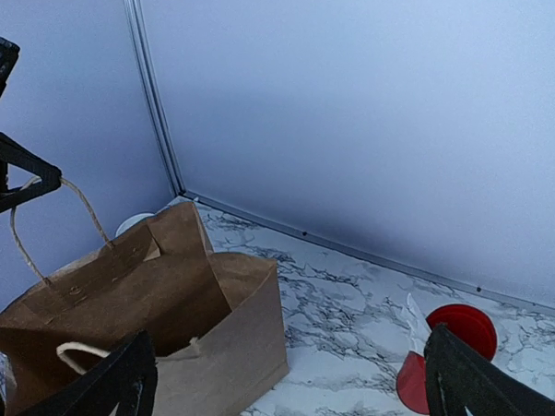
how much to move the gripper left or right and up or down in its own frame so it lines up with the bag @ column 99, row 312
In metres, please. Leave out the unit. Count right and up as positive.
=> -0.195, -0.144
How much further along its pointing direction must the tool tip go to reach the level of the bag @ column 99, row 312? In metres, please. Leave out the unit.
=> 0.131
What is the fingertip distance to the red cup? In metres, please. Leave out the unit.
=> 0.375
